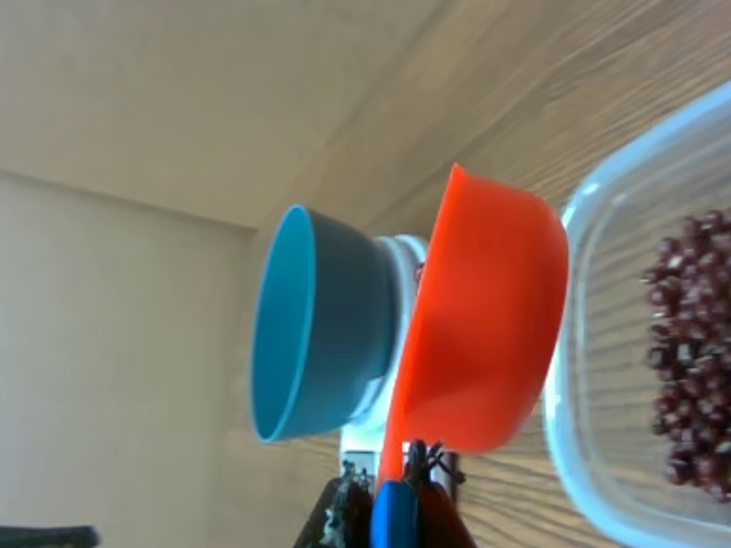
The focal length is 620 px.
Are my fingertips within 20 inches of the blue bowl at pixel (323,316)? yes
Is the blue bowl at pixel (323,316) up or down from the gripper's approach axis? down
